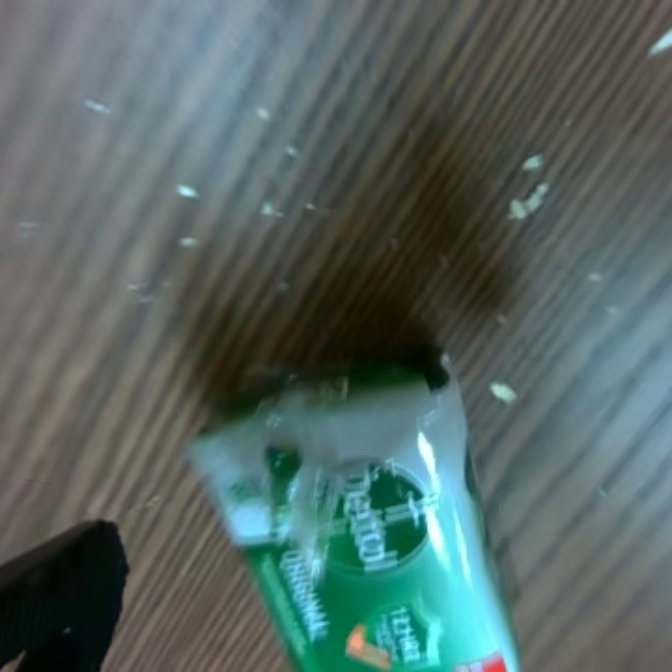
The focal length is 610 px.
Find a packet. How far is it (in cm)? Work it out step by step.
Position in the image: (331, 460)
Endpoints: (247, 558), (478, 507)
Span in the image = √((478 − 247)² + (558 − 507)²) = 237 px
Physical span ≈ 5.1 cm
Distance from the camera = focal length × physical span ÷ span in the image = 610 × 5.1 ÷ 237 = 13.1 cm
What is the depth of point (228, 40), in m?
0.119
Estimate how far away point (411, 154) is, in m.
0.127
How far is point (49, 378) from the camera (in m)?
0.144
